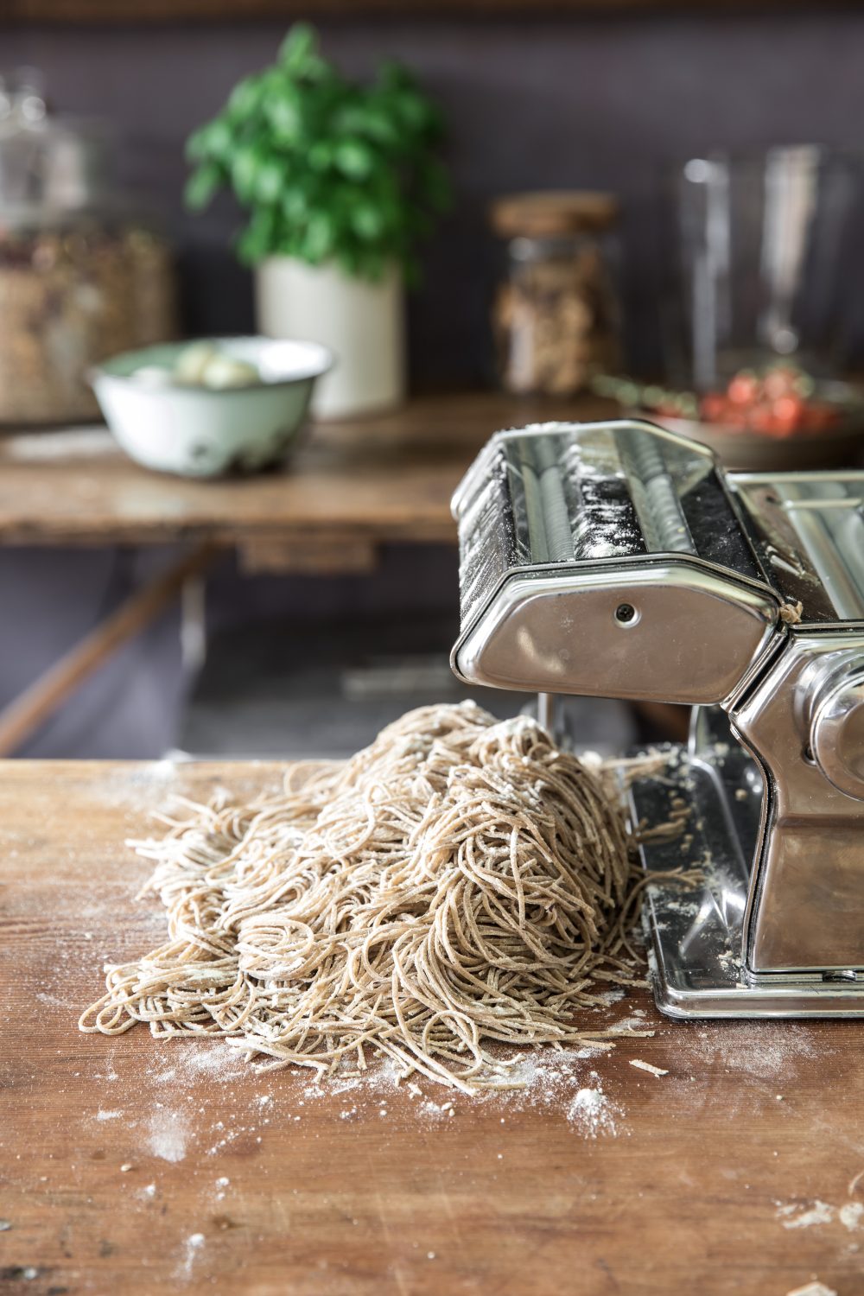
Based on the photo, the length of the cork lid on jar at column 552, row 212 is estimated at 0.3 ft.
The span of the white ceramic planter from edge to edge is 0.4 ft.
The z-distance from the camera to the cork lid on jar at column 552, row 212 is 5.1 ft.
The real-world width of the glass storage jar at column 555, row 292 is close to 0.3 ft.
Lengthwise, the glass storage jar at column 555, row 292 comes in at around 0.5 ft.
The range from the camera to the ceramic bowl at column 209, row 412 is 4.8 ft.
